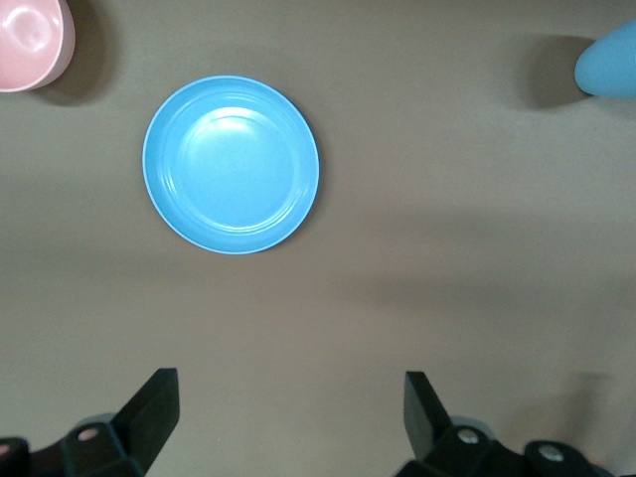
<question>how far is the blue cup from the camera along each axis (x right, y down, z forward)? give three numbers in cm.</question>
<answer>(28.0, -17.5, 37.1)</answer>
